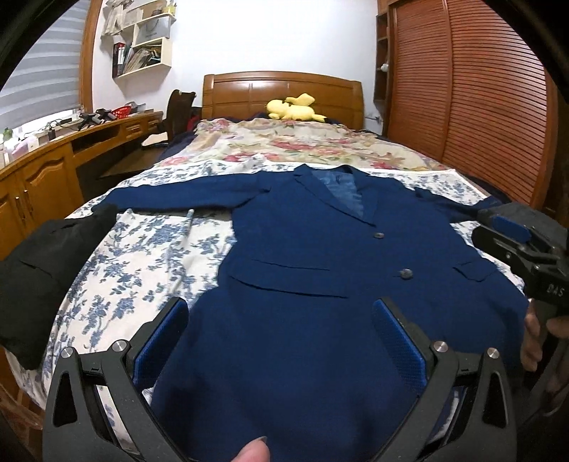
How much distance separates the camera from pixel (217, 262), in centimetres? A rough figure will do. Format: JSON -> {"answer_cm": 30}
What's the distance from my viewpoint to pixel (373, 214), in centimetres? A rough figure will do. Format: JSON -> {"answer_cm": 41}
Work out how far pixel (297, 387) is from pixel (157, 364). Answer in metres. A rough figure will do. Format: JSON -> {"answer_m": 0.12}
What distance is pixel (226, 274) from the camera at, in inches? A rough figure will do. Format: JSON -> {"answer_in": 9}
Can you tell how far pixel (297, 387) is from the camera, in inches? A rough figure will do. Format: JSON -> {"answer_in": 6}
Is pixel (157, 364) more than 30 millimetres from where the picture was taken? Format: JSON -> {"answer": true}
